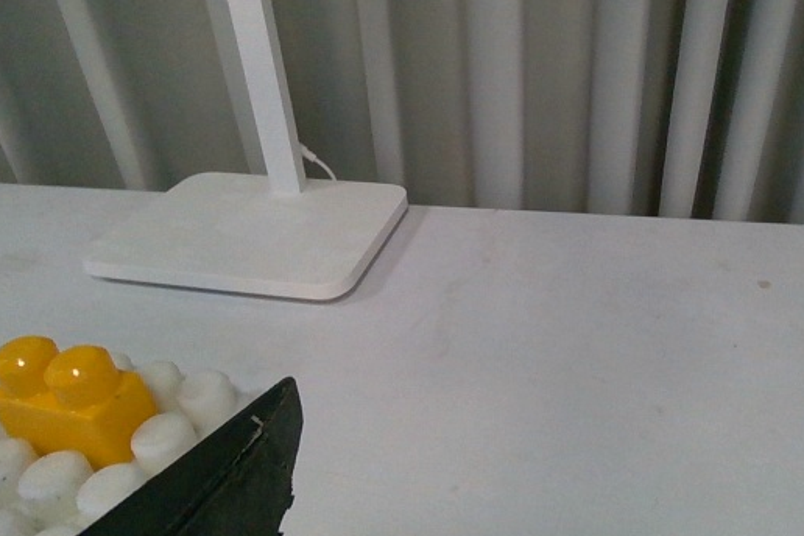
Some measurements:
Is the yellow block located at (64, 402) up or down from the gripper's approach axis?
The gripper should go down.
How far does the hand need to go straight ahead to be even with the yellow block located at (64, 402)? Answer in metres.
0.113 m or so.
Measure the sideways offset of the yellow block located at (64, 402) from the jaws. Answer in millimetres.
From here, 185 mm left.
